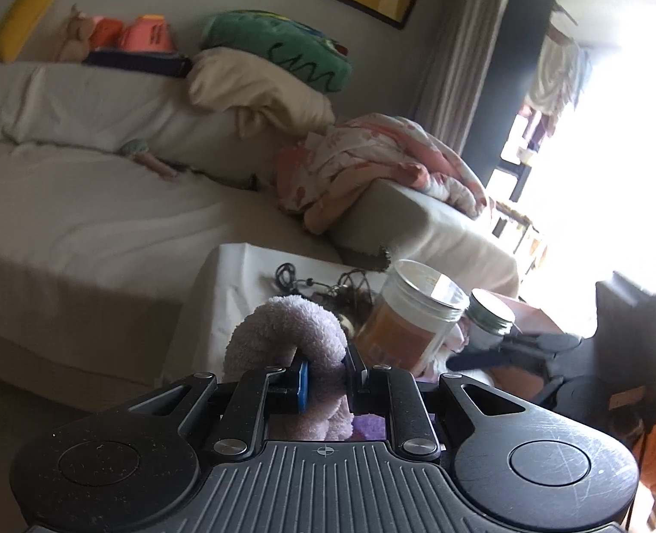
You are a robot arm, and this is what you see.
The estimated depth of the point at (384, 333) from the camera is 262 mm.
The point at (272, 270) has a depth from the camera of 390 mm.
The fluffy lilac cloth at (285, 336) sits 119 mm from the camera.
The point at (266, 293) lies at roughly 341 mm from the camera.
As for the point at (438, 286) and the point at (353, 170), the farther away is the point at (353, 170).
